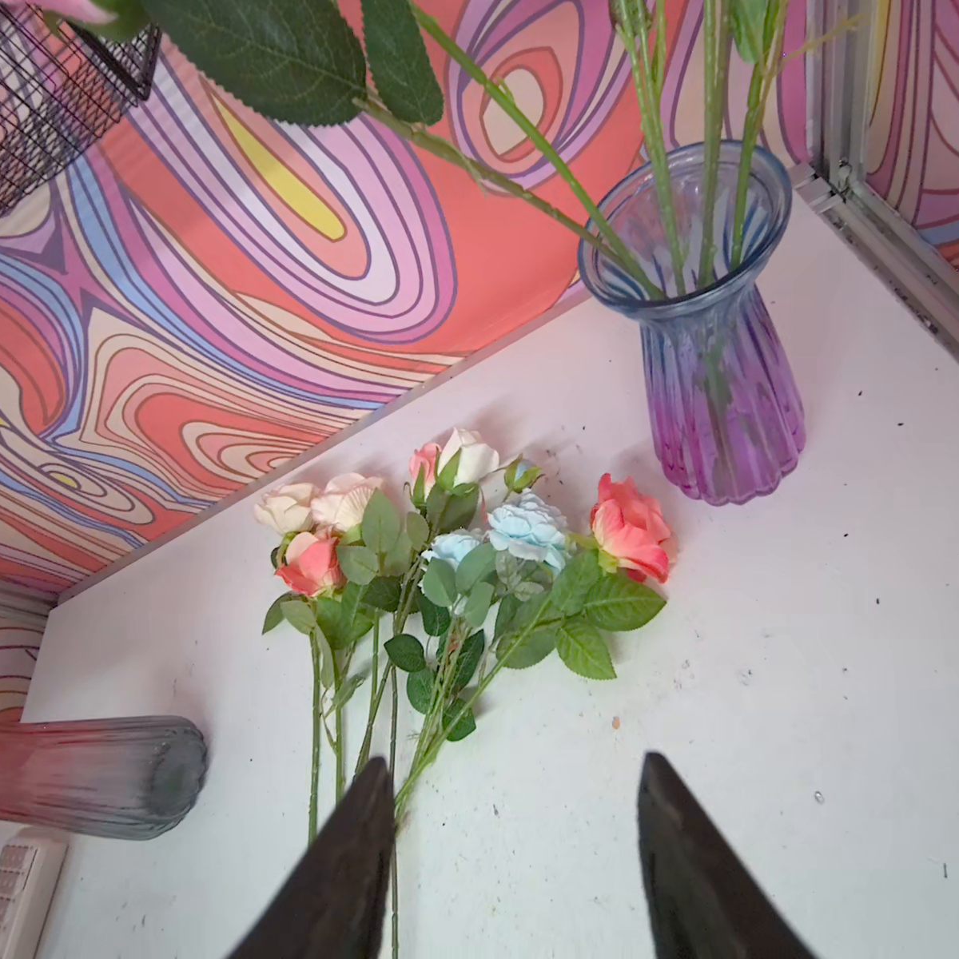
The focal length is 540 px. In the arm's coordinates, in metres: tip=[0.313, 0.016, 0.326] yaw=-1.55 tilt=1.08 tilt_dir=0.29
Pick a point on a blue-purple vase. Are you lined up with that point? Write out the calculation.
Blue-purple vase: pixel (715, 365)
Spot straight below the gripper: (723, 813)
Error right in the image: about 0.055 m
Error up in the image: about 0.204 m
Image right, in the arm's axes = (cos(yaw), sin(yaw)) = (cos(-1.55), sin(-1.55)) = (0.021, -1.000)
Image up, in the arm's axes = (-sin(yaw), cos(yaw)) = (1.000, 0.021)
Move = error right * image right + error up * image up = 0.055 * (0.021, -1.000) + 0.204 * (1.000, 0.021) = (0.205, -0.051) m
Target = tip + move = (0.313, 0.016) + (0.205, -0.051) = (0.518, -0.035) m
Distance to move = sqrt(0.205^2 + (-0.051)^2) = 0.211 m
Lined up (within 0.02 m)? 0.211 >= 0.02, so no
